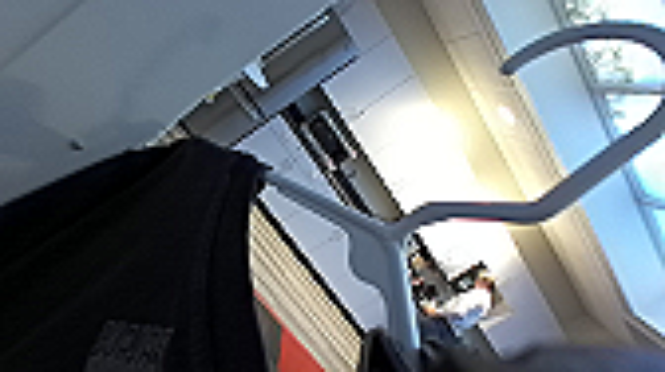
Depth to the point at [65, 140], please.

about 25.9cm

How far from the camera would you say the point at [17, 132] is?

about 25.1cm

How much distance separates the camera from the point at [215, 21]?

about 24.2cm

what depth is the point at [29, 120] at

about 24.9cm

